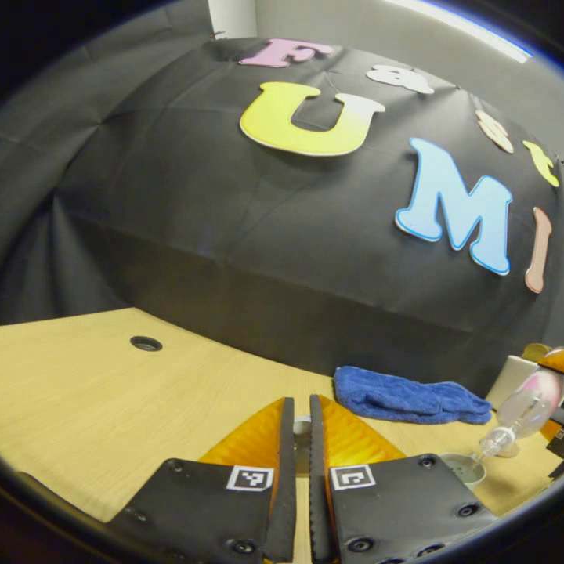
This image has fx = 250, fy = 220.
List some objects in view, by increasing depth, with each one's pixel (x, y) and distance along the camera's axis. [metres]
- blue towel: [366, 393], 0.370 m
- yellow letter U: [267, 121], 0.478 m
- blue letter M: [438, 178], 0.506 m

